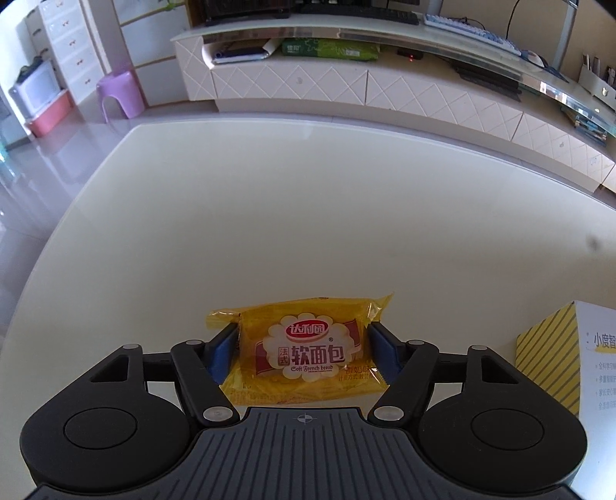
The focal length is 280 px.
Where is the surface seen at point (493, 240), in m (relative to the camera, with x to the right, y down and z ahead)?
(0.164, -0.021, 0.211)

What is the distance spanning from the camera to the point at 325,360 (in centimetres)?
11.2

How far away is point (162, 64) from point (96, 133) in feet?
1.89

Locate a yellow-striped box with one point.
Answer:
(554,362)

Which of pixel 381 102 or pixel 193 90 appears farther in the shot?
pixel 193 90

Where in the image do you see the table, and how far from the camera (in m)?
(308, 231), 0.222 m

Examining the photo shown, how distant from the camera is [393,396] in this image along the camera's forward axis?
0.207ft

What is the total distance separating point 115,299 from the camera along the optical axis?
0.658ft

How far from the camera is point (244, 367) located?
0.11 meters

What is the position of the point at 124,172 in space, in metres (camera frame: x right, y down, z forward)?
(-0.214, -0.109, 0.282)

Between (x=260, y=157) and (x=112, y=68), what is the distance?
1581mm

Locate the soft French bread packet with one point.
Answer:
(308, 354)

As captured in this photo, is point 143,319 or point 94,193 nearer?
point 143,319

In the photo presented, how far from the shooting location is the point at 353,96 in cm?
82.0

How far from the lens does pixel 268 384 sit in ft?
0.36

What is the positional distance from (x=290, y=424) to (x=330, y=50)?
40.47 inches

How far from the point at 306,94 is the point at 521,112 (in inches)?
29.37

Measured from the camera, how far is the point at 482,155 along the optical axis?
267 mm

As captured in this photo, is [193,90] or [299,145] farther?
[193,90]

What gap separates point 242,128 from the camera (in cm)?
30.2
